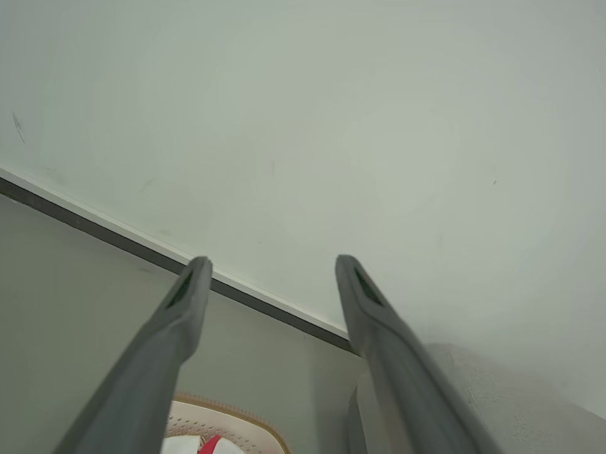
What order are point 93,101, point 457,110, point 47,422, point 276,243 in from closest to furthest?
1. point 47,422
2. point 93,101
3. point 457,110
4. point 276,243

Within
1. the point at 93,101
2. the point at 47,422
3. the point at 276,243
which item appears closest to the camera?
the point at 47,422

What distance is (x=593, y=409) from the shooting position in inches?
47.95

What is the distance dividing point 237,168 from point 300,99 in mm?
177

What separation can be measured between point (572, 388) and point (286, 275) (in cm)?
116.3

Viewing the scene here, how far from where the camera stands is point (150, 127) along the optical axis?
22.20 inches

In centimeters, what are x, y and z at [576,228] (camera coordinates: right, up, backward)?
(63.0, -0.4, -76.1)

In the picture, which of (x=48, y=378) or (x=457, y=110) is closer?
(x=48, y=378)

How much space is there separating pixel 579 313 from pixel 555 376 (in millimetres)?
330

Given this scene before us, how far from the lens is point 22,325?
449mm

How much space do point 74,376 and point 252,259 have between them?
16.73 inches

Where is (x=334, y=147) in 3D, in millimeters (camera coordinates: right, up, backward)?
(60, 156, -620)

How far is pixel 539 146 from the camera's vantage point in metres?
0.652

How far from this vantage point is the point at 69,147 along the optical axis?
56.5cm

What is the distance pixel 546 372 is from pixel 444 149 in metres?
0.944

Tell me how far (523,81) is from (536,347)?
82.0 cm

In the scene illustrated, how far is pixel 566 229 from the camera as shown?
0.760 metres

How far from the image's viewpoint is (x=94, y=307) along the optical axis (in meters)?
0.554

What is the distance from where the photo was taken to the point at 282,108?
0.573 metres

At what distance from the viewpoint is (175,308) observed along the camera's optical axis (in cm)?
8.1

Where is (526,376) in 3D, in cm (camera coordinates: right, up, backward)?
(74.6, -50.2, -106.2)

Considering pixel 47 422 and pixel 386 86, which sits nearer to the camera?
pixel 47 422

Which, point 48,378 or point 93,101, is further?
point 93,101
